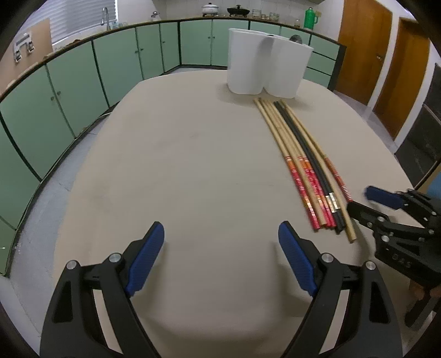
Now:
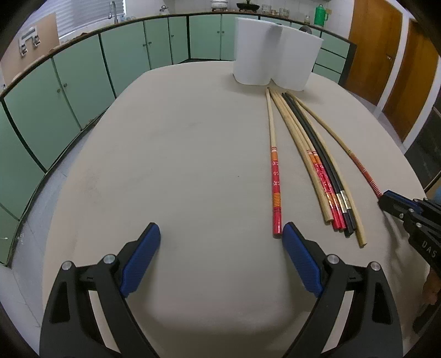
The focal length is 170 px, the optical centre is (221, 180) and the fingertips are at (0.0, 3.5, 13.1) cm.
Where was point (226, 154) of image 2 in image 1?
[225, 164]
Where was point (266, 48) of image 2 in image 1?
[259, 59]
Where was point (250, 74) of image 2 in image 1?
[244, 84]
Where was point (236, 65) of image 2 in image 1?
[230, 75]
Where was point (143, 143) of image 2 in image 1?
[147, 153]
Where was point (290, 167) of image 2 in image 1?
[284, 173]
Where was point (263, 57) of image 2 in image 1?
[256, 67]
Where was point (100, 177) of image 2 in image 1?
[108, 185]
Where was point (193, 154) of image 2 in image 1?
[194, 164]
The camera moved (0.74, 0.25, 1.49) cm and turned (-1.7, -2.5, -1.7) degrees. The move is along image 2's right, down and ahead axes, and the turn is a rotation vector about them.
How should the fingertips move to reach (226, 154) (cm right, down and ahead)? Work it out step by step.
In image 1: (225, 164)
Lens distortion: small
With the camera's turn undone = (225, 164) rotated by (1.7, 2.5, 1.7) degrees = (233, 159)
Disparity in x = 233 - 226 = 7 px, too small to triangulate
Depth ≈ 16.0 cm
Right of the camera = (x - centre x) · depth / focal length = (226 - 221) · 16.0 / 170 = 0.5 cm
Down from the camera = (y - centre y) · depth / focal length = (154 - 180) · 16.0 / 170 = -2.4 cm
From the fingertips = (right, down, depth) - fingertips = (0.5, -2.4, 16.0) - (0.0, 3.5, 13.1) = (0.5, -5.9, 2.9) cm
Between the fingers? no
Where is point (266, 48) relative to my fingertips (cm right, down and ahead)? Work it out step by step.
In image 1: (259, 59)
Lens distortion: too large to triangulate
Depth ≈ 20.1 cm
Right of the camera ≈ 7.2 cm
Down from the camera ≈ -21.0 cm
From the fingertips = (right, down, depth) - fingertips = (7.2, -21.0, 20.1) - (0.0, 3.5, 13.1) = (7.2, -24.5, 7.0) cm
Between the fingers? no
